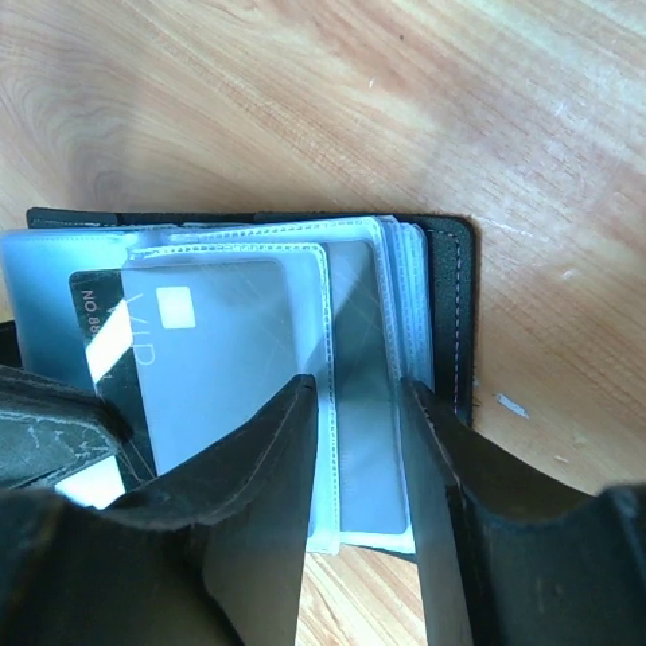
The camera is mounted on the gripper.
the stitched black cover at (450,232) forward distance from tips along the gripper's pointing direction (mm): 19
the stitched black cover at (450,232) left-right relation to gripper: right
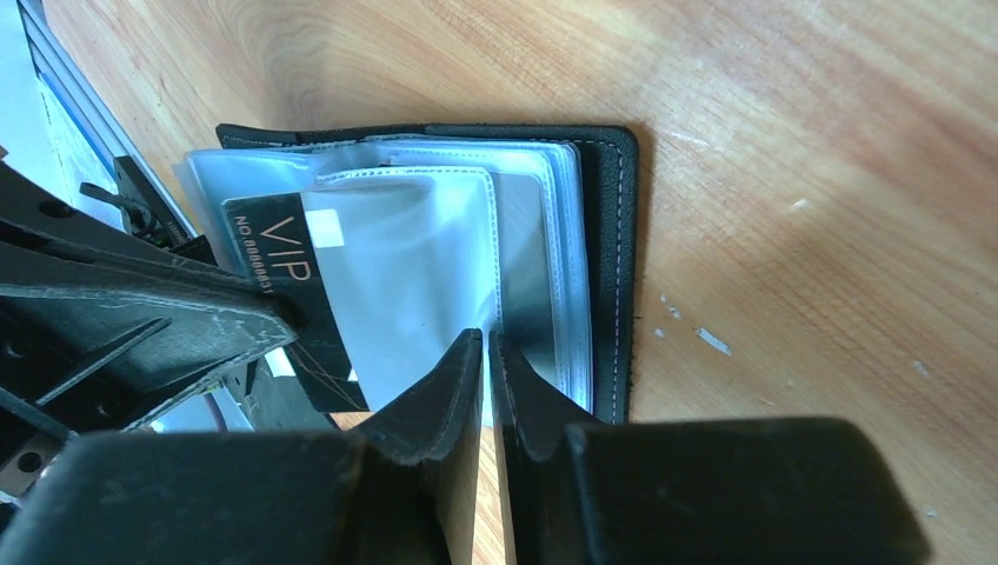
the stitched black cover at (604,141) forward distance from tips along the gripper's pointing direction (mm): 15
the stitched black cover at (604,141) left-right relation to gripper: right
